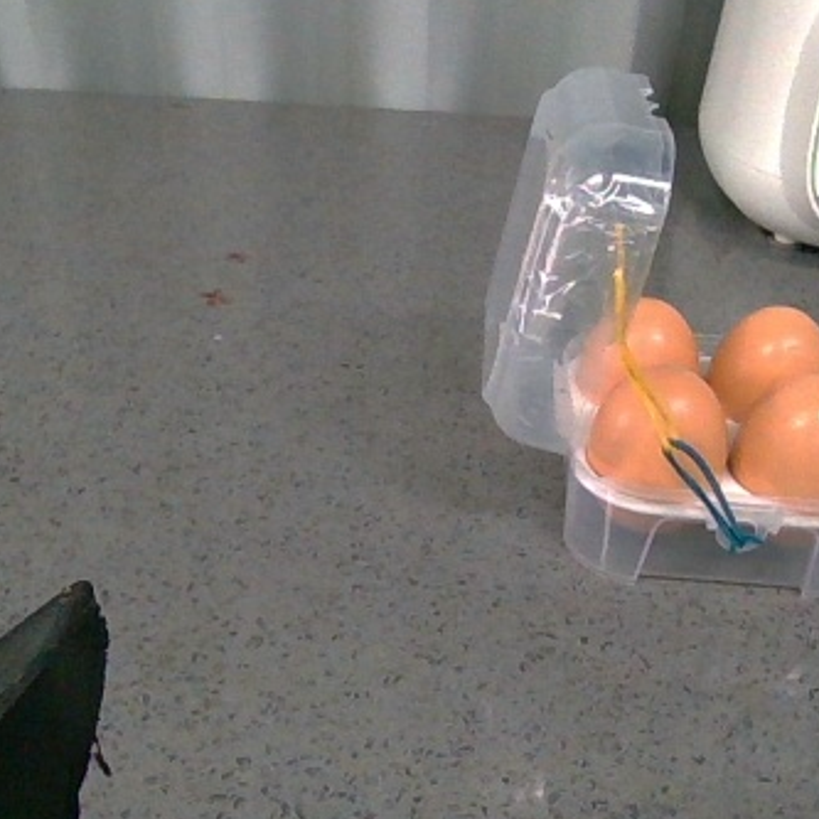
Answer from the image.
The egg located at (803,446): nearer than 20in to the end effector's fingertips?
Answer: Yes
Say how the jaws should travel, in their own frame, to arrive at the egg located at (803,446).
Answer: 4.2in right, 3.3in down, 6.7in forward
